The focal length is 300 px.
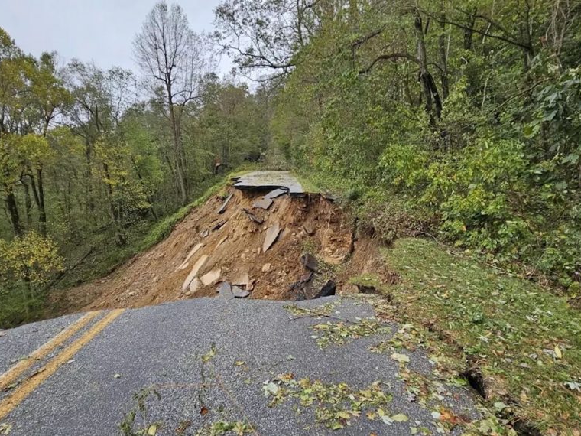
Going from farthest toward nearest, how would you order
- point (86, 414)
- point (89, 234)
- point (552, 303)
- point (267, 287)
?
point (89, 234)
point (267, 287)
point (552, 303)
point (86, 414)

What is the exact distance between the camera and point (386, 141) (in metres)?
7.15

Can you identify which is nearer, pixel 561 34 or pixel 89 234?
pixel 561 34

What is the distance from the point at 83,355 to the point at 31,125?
1429 cm

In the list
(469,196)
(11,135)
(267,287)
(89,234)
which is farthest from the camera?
(89,234)

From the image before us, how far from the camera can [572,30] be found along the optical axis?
5.56m

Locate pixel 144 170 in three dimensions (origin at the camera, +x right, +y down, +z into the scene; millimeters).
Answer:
(-8968, -2891, 18034)

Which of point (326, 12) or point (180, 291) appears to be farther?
point (326, 12)

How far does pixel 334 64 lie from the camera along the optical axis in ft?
21.7

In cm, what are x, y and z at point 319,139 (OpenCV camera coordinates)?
(96, -268, 1036)

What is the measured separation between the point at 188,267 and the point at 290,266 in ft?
11.3

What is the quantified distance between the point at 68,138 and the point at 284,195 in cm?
1032

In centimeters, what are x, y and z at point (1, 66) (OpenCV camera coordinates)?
(-968, -506, 959)

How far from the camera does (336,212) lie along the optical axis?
302 inches

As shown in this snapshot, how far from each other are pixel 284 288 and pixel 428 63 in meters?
5.83

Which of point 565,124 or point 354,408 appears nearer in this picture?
point 354,408

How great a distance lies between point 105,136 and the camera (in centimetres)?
1548

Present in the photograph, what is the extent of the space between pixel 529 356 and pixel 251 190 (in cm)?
853

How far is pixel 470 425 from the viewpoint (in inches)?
67.2

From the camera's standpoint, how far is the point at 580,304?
3.18 metres

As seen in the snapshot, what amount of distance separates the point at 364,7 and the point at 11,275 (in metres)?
14.7

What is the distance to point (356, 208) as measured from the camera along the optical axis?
7067 mm

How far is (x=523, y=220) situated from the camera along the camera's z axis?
420 cm
